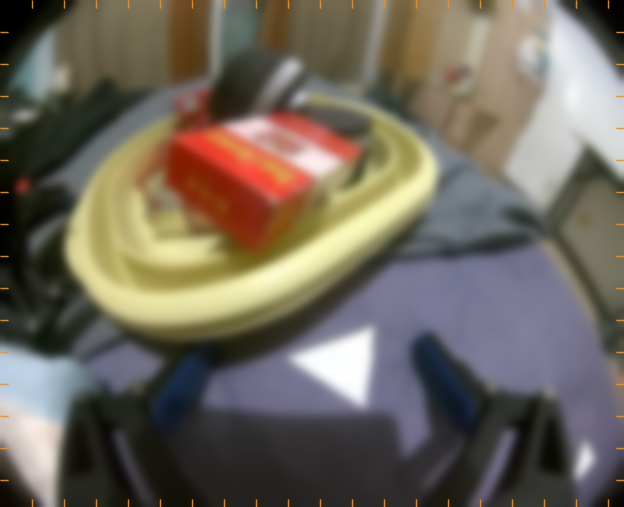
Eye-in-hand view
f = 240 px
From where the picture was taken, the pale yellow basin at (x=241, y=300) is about 3 in away.
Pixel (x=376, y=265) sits 5 in from the camera.
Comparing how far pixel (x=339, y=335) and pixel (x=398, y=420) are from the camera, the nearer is pixel (x=398, y=420).
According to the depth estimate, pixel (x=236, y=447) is 3 in from the camera.
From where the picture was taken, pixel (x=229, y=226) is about 3 in away.
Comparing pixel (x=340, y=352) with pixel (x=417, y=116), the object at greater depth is pixel (x=417, y=116).
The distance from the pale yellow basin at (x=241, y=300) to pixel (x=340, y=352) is 2 in.
